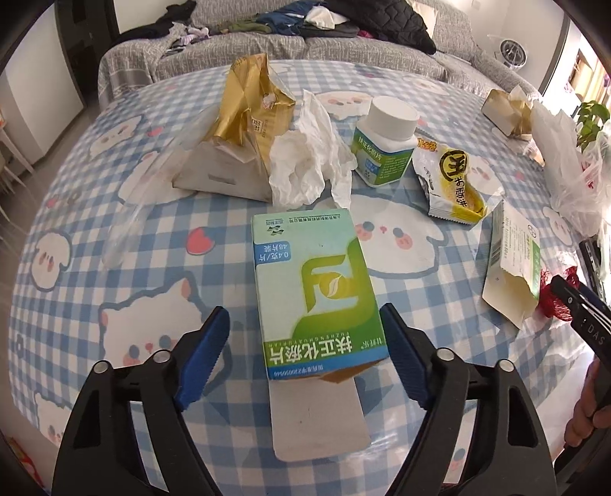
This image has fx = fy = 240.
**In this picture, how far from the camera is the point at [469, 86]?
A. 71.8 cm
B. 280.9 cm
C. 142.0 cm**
A

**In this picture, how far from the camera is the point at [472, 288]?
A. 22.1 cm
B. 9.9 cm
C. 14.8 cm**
C

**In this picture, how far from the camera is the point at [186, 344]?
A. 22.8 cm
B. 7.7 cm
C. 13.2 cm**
B

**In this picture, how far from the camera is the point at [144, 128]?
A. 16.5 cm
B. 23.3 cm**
B

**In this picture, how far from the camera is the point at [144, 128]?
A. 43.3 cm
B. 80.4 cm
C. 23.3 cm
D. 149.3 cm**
C

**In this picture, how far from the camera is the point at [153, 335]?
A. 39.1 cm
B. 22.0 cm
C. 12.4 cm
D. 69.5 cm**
C

